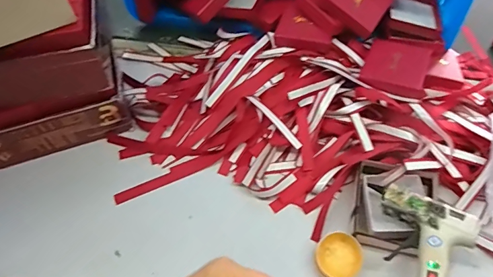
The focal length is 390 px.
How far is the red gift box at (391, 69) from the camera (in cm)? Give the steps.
Endpoints: (364, 59), (427, 73)
True size ≈ 9.6 cm
Size in the image = √((427 − 364)² + (73 − 59)²) = 65 px
Distance = focal length × true size / size in the image = 390 × 9.6 / 65 = 57.6 cm
